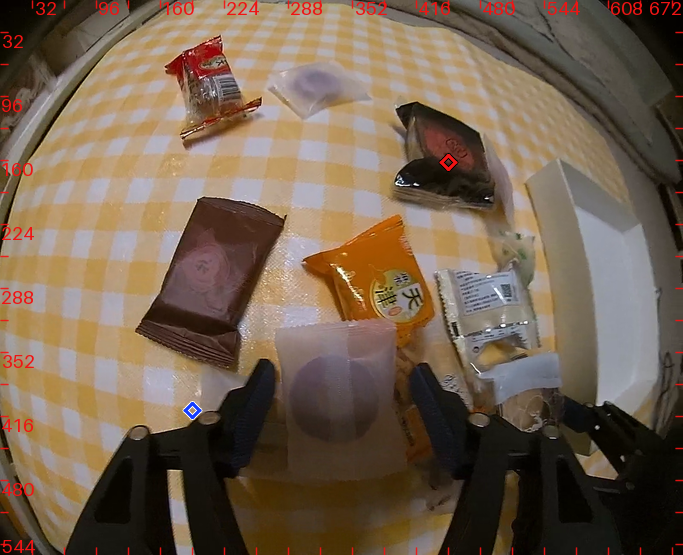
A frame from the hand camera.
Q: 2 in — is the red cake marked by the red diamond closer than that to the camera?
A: nope
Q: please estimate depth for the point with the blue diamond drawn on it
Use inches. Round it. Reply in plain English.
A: Along the camera's viewing axis, the point with the blue diamond drawn on it is 4 in out.
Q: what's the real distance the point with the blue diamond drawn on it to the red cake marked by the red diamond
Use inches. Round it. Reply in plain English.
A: The point with the blue diamond drawn on it and the red cake marked by the red diamond sit about 8 in from each other.
